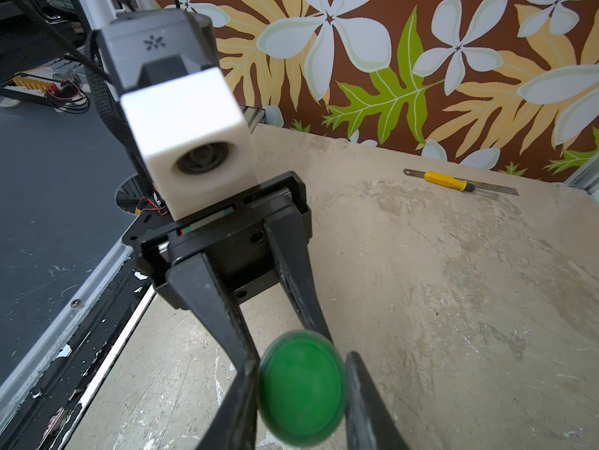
From the lens, the lid @ (303,387) is about 0.09 m away.
